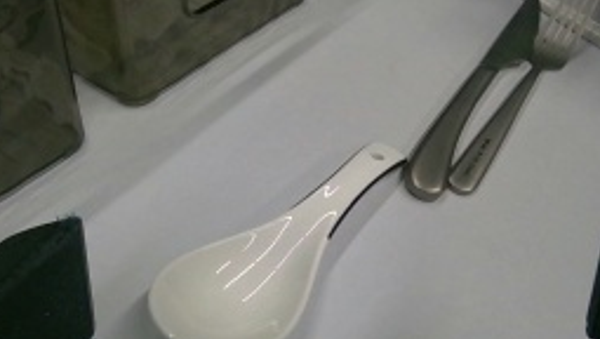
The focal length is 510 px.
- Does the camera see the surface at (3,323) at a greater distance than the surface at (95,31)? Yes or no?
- no
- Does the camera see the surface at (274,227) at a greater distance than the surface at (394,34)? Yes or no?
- no
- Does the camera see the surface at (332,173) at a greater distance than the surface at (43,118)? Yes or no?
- yes
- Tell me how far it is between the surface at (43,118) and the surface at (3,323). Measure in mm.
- 148mm
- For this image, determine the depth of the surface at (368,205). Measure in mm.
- 210mm
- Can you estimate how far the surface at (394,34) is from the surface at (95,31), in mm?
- 173mm
